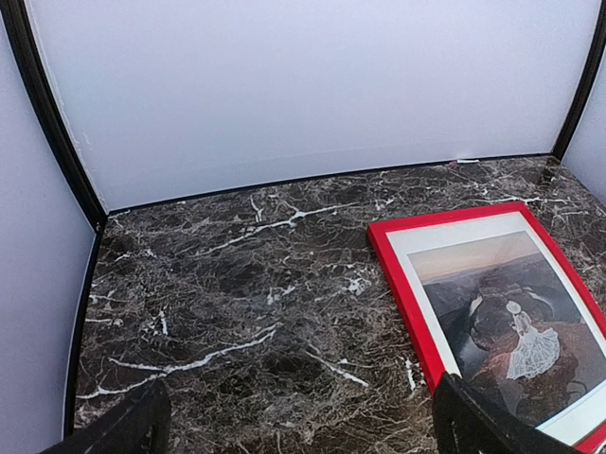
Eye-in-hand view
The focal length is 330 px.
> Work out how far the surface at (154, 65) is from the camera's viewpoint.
~42.4 centimeters.
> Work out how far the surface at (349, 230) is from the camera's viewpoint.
~51.0 centimeters.
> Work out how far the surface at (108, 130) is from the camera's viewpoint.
~47.6 centimeters.
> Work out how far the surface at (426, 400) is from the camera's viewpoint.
~31.6 centimeters.
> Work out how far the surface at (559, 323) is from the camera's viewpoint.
~35.1 centimeters.
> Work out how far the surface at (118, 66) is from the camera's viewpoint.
~40.8 centimeters.
